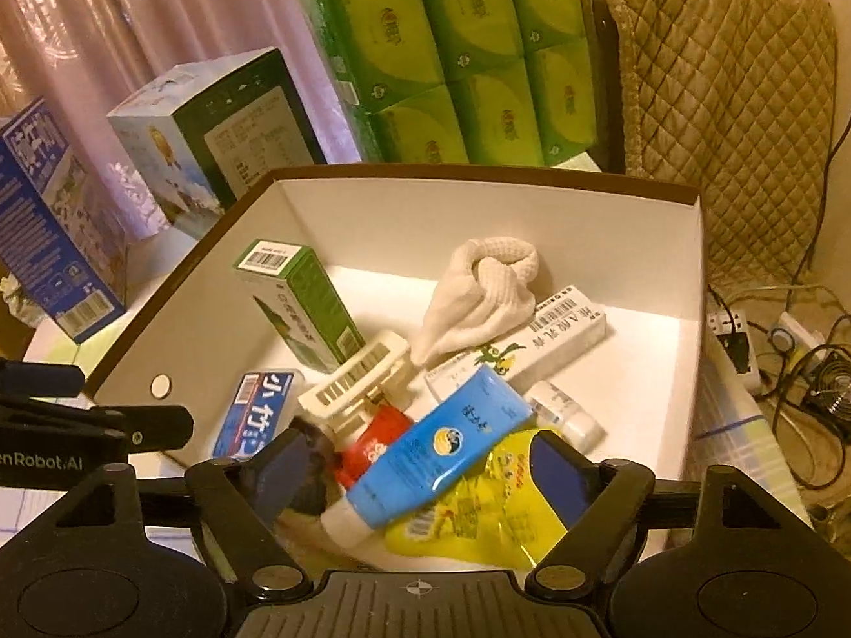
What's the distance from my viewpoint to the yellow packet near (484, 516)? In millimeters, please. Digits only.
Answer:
255
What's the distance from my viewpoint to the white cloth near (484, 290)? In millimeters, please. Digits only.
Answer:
304
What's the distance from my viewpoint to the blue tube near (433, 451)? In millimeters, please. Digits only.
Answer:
280
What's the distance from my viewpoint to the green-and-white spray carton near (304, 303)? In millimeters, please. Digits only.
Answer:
302
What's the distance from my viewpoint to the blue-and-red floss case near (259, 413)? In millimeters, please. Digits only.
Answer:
326
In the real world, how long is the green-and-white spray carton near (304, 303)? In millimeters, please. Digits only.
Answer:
105
